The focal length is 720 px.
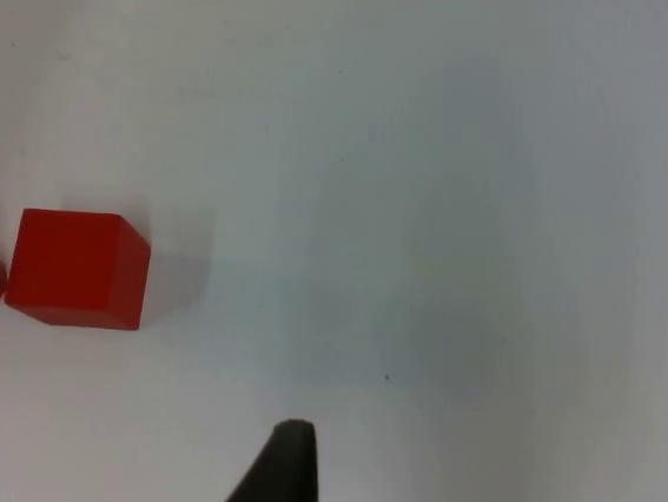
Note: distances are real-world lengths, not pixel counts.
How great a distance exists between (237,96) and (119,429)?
0.19 m

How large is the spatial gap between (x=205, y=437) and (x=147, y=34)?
0.778ft

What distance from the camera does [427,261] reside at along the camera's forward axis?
15.01 inches

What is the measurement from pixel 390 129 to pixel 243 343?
5.71 inches

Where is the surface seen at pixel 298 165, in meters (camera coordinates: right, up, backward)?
(-0.020, 0.048, -0.402)

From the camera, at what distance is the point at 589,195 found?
388 mm

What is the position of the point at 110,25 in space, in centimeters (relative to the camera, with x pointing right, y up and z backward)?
(-13.2, 13.3, -43.6)

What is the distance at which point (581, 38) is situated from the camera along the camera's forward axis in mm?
417

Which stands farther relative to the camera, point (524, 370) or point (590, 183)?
point (590, 183)

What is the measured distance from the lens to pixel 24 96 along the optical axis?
0.42m

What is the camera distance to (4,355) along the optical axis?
0.38 meters

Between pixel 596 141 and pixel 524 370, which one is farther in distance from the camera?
pixel 596 141

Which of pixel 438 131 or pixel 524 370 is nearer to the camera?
pixel 524 370

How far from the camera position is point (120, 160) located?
40.9cm

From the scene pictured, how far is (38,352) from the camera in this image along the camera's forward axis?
37.8 cm

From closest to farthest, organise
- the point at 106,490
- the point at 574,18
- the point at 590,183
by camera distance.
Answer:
the point at 106,490
the point at 590,183
the point at 574,18

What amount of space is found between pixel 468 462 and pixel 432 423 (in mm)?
25

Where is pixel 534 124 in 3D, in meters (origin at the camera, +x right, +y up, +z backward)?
(0.111, 0.070, -0.402)

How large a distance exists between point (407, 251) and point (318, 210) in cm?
5.4

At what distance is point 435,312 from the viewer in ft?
1.22

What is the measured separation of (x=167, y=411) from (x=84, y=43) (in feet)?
0.73

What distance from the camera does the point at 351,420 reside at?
358 millimetres

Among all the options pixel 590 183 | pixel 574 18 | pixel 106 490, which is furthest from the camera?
pixel 574 18
